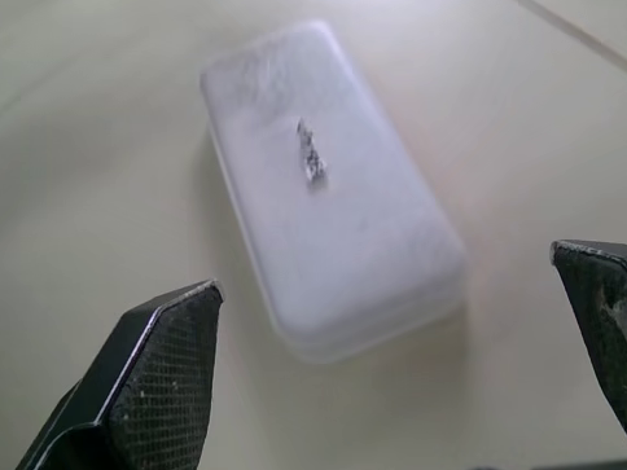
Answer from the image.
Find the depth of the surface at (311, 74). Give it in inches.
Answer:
~11.2 in.
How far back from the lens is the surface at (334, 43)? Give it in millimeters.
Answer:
~294 mm.
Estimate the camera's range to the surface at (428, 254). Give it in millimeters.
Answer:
~210 mm.
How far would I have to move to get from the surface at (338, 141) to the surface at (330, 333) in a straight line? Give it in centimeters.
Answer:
~10.0 cm.
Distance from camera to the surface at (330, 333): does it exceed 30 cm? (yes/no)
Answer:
No.
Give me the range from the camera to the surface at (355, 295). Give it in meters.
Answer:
~0.205 m.
